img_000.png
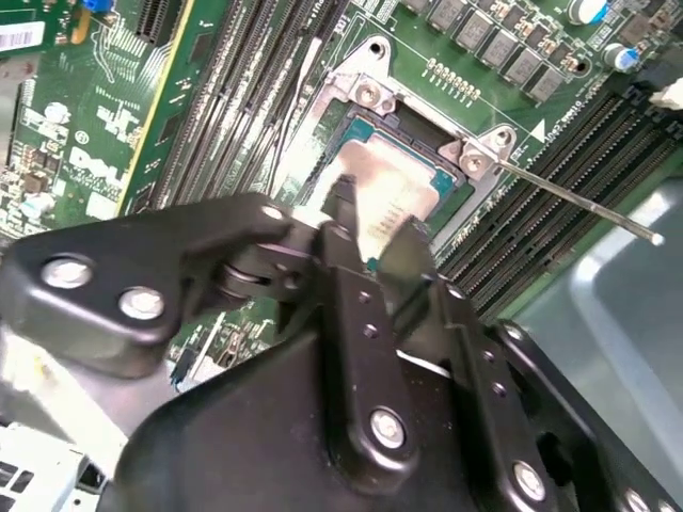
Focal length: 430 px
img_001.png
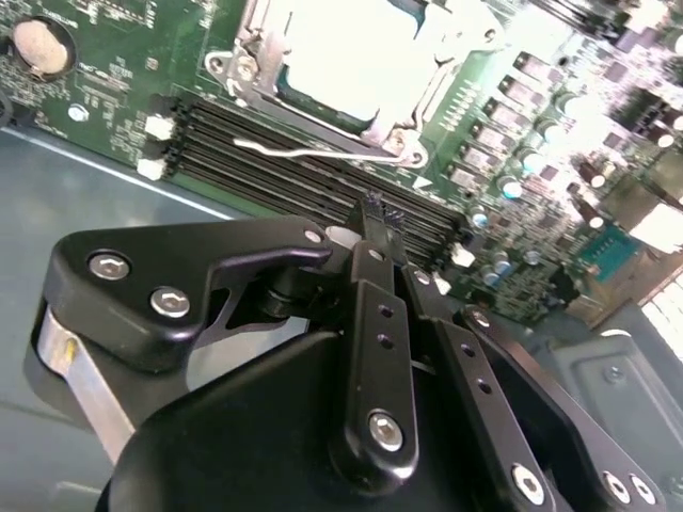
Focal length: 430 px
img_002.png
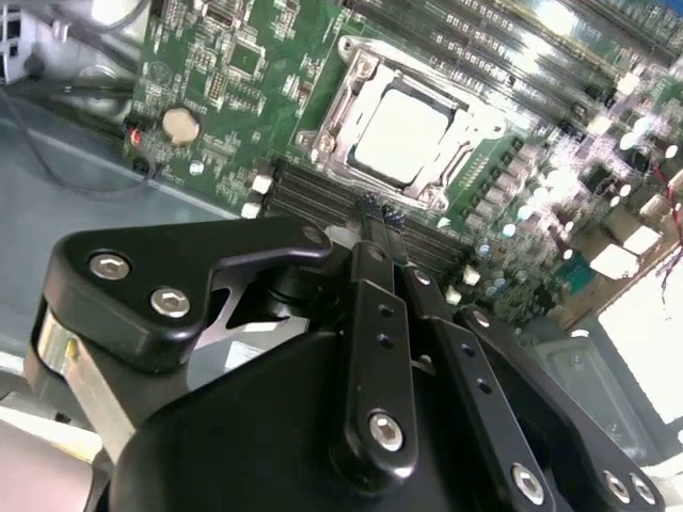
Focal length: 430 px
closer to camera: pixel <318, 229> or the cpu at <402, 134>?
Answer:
Looking at pixel <318, 229> and the cpu at <402, 134>, what sits nearer the lens is pixel <318, 229>.
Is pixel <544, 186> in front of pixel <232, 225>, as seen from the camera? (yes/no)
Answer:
No.
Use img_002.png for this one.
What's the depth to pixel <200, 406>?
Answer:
Measured from the camera, pixel <200, 406> is 0.061 m away.
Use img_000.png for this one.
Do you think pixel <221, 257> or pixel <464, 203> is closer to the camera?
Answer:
In the depth comparison of pixel <221, 257> and pixel <464, 203>, the closer one is pixel <221, 257>.
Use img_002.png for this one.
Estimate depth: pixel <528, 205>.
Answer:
Along the camera's viewing axis, pixel <528, 205> is 0.261 m out.
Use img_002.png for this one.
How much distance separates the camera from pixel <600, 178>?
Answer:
From the lens, pixel <600, 178> is about 0.247 m away.
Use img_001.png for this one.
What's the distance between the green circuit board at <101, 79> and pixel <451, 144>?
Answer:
Measured in 3D, the distance from the green circuit board at <101, 79> to pixel <451, 144> is 0.154 m.
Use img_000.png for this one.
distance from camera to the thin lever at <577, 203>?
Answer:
The image puts the thin lever at <577, 203> at a depth of 0.114 m.
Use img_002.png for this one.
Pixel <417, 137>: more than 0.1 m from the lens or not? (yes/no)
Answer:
Yes.
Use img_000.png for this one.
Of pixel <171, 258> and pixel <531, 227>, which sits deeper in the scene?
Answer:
Checking pixel <171, 258> against pixel <531, 227>, the farther from the camera turns out to be pixel <531, 227>.
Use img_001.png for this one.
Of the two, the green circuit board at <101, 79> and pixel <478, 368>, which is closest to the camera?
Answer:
Out of the green circuit board at <101, 79> and pixel <478, 368>, closest to the camera is pixel <478, 368>.
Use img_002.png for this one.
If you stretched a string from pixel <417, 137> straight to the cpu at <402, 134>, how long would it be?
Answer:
In the real scene, pixel <417, 137> and the cpu at <402, 134> are separated by 0.008 m, point to point.
